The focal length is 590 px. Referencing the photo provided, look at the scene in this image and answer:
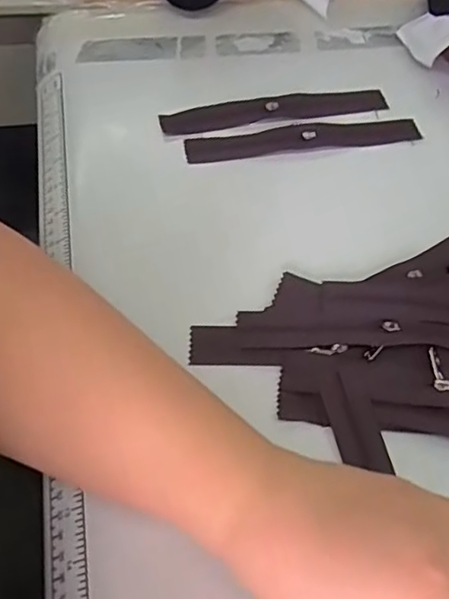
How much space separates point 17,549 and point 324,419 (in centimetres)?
19.8

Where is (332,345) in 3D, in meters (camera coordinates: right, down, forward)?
(0.065, 0.028, 0.352)

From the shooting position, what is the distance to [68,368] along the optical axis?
255mm

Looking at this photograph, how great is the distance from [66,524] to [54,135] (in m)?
0.29

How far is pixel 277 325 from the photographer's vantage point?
36.0 centimetres

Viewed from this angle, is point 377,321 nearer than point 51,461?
No

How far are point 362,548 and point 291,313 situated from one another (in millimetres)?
159

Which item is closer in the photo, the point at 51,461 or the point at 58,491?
the point at 51,461

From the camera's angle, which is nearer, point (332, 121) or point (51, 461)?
point (51, 461)

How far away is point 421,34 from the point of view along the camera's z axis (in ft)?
1.65

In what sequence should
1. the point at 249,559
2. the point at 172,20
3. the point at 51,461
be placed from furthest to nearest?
the point at 172,20 → the point at 51,461 → the point at 249,559

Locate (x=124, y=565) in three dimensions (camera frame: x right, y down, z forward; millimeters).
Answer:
(-48, 128, 293)

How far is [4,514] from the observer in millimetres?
384

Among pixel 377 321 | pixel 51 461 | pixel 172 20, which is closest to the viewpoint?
pixel 51 461

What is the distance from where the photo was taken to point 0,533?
1.224 feet

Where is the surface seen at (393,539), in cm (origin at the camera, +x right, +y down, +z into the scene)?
(6.7, 9.5, 23.1)

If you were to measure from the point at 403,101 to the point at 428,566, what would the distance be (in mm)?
376

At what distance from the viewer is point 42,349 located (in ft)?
0.83

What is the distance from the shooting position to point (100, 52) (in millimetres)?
507

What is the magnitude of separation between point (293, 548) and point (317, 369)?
12.5 centimetres

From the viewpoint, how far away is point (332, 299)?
0.37m

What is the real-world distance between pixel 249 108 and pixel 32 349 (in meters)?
0.29

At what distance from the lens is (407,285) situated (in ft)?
1.21
